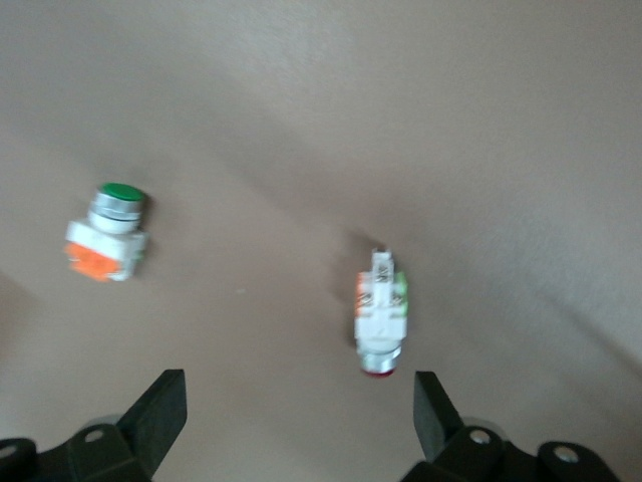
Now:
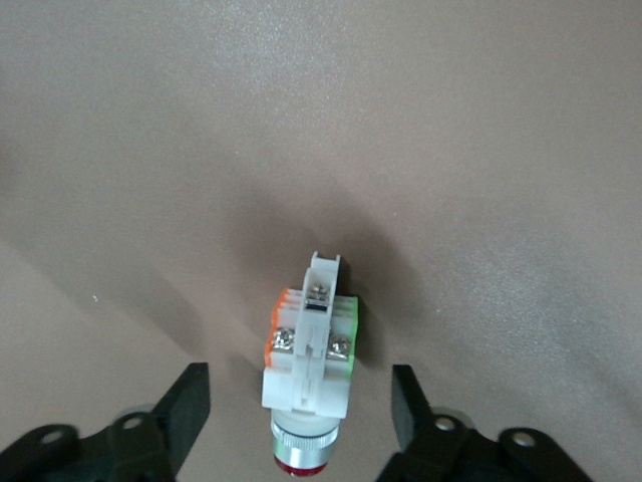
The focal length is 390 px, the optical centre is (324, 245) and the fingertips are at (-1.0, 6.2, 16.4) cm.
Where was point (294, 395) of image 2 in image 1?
[373, 330]
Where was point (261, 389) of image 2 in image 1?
[353, 328]
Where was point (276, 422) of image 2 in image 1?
[363, 347]
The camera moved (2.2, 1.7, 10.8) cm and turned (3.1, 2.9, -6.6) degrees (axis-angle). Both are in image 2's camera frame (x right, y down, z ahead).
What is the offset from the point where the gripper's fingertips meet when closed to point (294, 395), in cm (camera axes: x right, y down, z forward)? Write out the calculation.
In image 1: (373, 330)
Lens distortion: small
With the camera's turn undone = (373, 330) rotated by (-3.1, -2.9, 6.6) degrees = (342, 356)
Shift in x = 342 - 294 = 48 px
Pixels from centre = 342 - 324 = 18 px
Depth = (focal length * move right - pixels from centre * move ahead) / shift = (390 * 2.2 - 18 * 10.8) / 48 = (858 - 194.4) / 48 = 663.6 / 48 = 13.8 cm
Right of the camera = (x - centre x) * depth / focal length = (294 - 324) * 13.8 / 390 = -1.1 cm
Down from the camera = (y - centre y) * depth / focal length = (395 - 245) * 13.8 / 390 = 5.3 cm
Offset = (right, down, depth) - fingertips = (-1.1, 5.3, 13.8) - (-1.0, 6.2, 16.4) = (-0.1, -0.9, -2.6) cm
Would closing now pinch that exact spot? maybe
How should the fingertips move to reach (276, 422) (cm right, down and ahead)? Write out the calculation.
In image 1: (363, 347)
Lens distortion: small
With the camera's turn undone = (363, 347) rotated by (-3.1, -2.9, 6.6) degrees = (330, 372)
Shift in x = 330 - 276 = 54 px
Pixels from centre = 330 - 324 = 6 px
Depth = (focal length * move right - pixels from centre * move ahead) / shift = (390 * 2.2 - 6 * 10.8) / 54 = (858 - 64.8) / 54 = 793.2 / 54 = 14.7 cm
Right of the camera = (x - centre x) * depth / focal length = (276 - 324) * 14.7 / 390 = -1.8 cm
Down from the camera = (y - centre y) * depth / focal length = (422 - 245) * 14.7 / 390 = 6.7 cm
Offset = (right, down, depth) - fingertips = (-1.8, 6.7, 14.7) - (-1.0, 6.2, 16.4) = (-0.8, 0.5, -1.7) cm
Would closing now pinch that exact spot? yes
